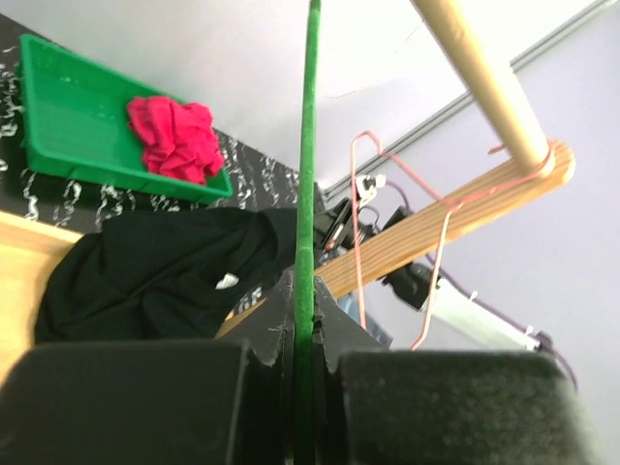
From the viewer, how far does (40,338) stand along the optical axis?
0.452m

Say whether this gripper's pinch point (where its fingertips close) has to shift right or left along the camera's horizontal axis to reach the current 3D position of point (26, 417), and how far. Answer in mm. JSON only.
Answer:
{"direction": "left", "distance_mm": 21}

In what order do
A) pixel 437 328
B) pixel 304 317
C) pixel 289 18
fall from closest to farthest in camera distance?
1. pixel 304 317
2. pixel 289 18
3. pixel 437 328

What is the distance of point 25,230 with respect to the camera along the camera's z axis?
475 mm

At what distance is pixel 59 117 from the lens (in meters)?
0.648

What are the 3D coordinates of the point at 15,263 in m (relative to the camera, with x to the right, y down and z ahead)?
(-0.385, 0.036, 0.484)

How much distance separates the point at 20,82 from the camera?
62.2cm

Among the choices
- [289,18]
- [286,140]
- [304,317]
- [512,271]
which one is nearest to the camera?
[304,317]

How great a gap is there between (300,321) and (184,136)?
28.50 inches

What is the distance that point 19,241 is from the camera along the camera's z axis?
1.602 ft

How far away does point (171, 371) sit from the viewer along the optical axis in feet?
0.118

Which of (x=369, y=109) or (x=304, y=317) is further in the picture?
(x=369, y=109)

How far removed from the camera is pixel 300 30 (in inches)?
32.28

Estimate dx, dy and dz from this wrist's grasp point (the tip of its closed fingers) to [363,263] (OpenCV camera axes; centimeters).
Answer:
(6.6, 1.4, 31.9)

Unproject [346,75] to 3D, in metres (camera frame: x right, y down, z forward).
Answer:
(0.088, -0.409, 0.956)

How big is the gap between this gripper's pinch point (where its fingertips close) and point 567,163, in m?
0.329

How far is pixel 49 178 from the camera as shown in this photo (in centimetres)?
58.2

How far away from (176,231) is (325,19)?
0.567 metres

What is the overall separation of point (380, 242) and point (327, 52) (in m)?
0.617

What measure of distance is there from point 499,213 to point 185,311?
42.7 cm

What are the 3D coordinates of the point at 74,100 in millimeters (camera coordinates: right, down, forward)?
(-438, -251, 689)

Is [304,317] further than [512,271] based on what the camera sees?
No

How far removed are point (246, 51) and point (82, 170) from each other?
0.448 metres

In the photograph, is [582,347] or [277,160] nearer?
[582,347]

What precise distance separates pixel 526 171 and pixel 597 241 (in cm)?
68.8

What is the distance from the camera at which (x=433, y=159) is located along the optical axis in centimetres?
116.5

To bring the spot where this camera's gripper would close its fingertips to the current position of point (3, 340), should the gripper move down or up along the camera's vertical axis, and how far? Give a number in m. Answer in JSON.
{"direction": "down", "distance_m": 0.103}
